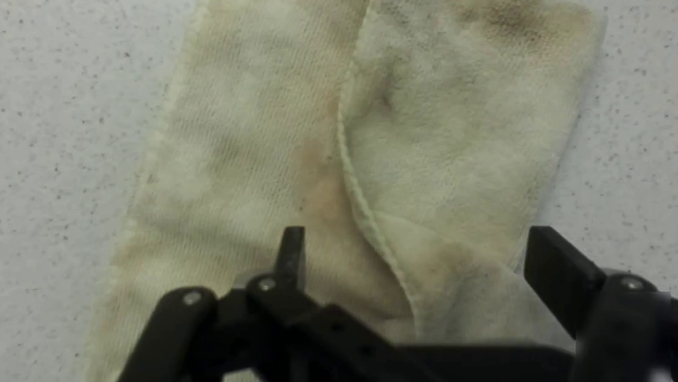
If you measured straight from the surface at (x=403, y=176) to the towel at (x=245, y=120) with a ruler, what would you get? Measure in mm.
A straight line from the surface at (x=403, y=176) to the towel at (x=245, y=120) would be 80 mm long.

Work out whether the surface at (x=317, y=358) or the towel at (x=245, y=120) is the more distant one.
For the surface at (x=317, y=358) versus the towel at (x=245, y=120), the deeper object is the towel at (x=245, y=120).

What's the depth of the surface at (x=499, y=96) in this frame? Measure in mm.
From where the picture was taken, the surface at (x=499, y=96) is about 202 mm away.

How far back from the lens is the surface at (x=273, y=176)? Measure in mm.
The photo places the surface at (x=273, y=176) at a depth of 211 mm.

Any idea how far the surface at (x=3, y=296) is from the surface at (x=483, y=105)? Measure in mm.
Measured point to point, the surface at (x=3, y=296) and the surface at (x=483, y=105) are 259 mm apart.

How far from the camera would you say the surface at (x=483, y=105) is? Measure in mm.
The depth of the surface at (x=483, y=105) is 202 mm.

